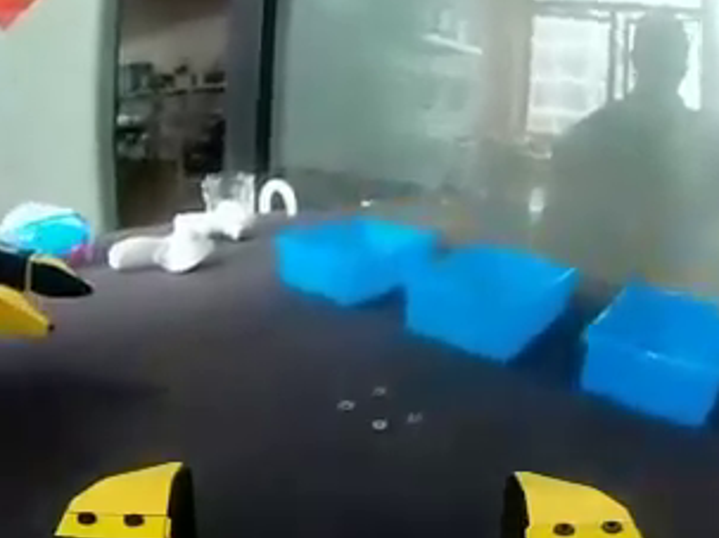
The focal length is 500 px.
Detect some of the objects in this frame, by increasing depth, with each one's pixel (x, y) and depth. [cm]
blue plastic bin: [352, 261], 49.7 cm
blue plastic bin: [468, 257], 53.8 cm
white plastic object: [129, 252], 56.6 cm
white plastic object: [183, 252], 58.8 cm

